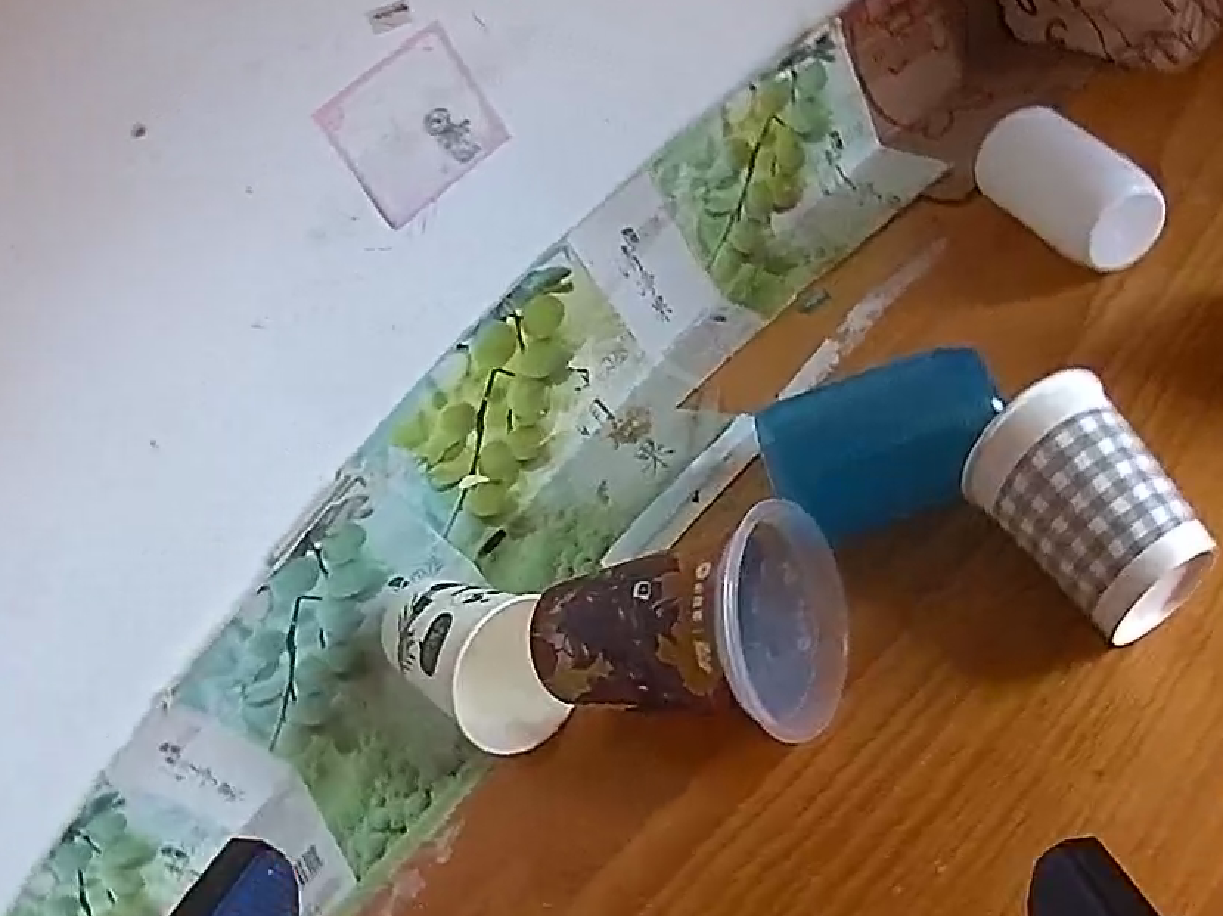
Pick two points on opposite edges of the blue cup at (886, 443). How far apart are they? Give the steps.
True span ≈ 6.4 cm
Endpoints: (862, 372), (911, 517)
Apparent span = √((911 − 862)² + (517 − 372)²) = 153 px
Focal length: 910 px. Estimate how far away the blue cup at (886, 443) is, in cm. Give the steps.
Distance = focal length × true span / apparent span = 910 × 6.4 / 153 = 38.1 cm
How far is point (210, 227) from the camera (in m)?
0.322
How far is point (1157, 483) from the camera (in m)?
0.283
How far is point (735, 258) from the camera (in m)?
0.499
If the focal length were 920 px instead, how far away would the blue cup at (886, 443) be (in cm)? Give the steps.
Distance = focal length × true span / apparent span = 920 × 6.4 / 153 = 38.5 cm
